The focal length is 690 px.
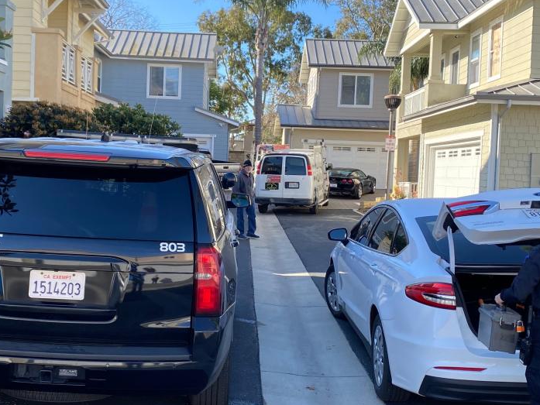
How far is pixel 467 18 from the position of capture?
1976 centimetres

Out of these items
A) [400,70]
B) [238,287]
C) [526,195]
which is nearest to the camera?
[526,195]

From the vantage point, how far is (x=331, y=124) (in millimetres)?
33577

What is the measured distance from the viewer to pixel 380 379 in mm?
5285

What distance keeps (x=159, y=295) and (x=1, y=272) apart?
0.88m

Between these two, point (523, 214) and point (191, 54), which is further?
point (191, 54)

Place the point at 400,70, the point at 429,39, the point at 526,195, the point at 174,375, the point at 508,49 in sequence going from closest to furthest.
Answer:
the point at 174,375, the point at 526,195, the point at 508,49, the point at 429,39, the point at 400,70

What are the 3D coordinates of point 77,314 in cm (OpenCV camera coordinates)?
(-108, 63, 383)

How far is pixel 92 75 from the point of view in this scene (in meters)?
26.5

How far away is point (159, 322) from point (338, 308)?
13.8 ft

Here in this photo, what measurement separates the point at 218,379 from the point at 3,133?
28.1 feet

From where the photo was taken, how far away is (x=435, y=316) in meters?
4.55

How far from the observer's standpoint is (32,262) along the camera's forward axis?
378 centimetres

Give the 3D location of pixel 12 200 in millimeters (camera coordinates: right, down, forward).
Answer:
(-1492, -13, 3962)

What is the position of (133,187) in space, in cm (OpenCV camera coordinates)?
(-80, -9, 403)

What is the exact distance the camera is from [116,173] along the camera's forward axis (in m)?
4.03

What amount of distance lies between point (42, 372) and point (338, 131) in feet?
101

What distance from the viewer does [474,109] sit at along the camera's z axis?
1731cm

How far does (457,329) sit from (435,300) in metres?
0.23

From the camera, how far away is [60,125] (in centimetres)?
1356

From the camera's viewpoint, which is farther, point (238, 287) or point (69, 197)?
point (238, 287)

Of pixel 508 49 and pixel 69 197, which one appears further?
pixel 508 49

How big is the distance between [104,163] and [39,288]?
0.79 metres
